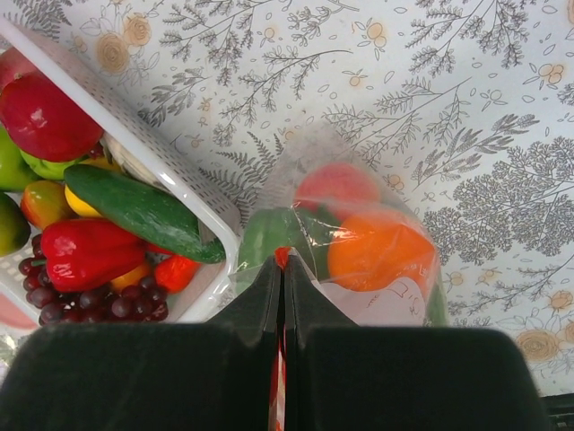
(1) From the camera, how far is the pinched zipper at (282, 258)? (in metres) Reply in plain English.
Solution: The pinched zipper at (282, 258) sits 0.137 metres from the camera.
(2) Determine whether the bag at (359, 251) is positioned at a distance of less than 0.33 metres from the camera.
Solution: yes
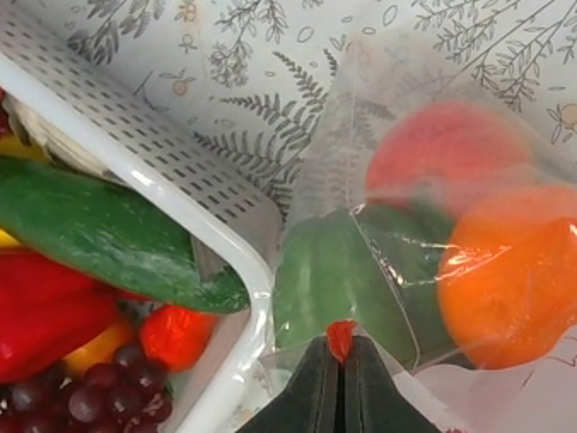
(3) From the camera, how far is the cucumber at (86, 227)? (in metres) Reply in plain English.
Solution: The cucumber at (86, 227) sits 0.311 metres from the camera.
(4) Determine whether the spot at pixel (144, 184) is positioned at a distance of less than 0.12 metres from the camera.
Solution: no
